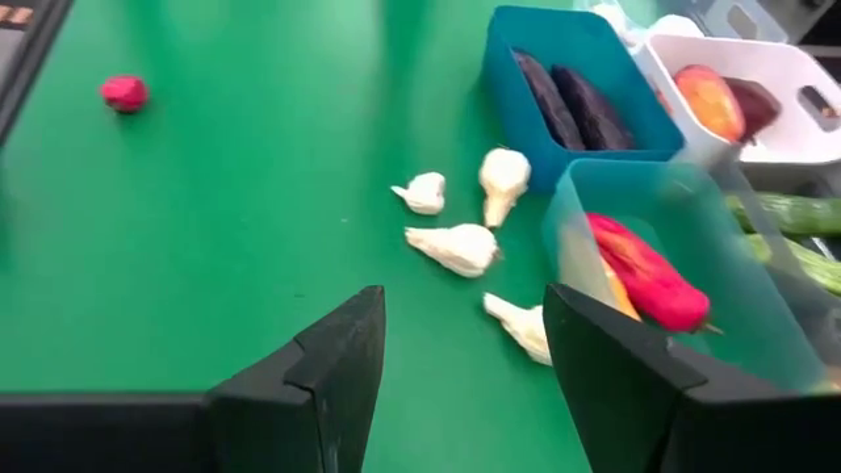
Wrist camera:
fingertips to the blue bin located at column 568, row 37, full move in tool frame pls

Right 14.6 cm, then up 9.5 cm, then forward 39.6 cm

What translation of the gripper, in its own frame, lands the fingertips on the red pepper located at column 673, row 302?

Right 17.1 cm, then down 9.5 cm, then forward 17.2 cm

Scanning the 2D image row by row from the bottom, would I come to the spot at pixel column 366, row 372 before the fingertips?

Yes

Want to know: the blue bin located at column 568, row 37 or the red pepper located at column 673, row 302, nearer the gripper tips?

The red pepper

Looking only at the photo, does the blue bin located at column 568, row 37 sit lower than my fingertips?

No

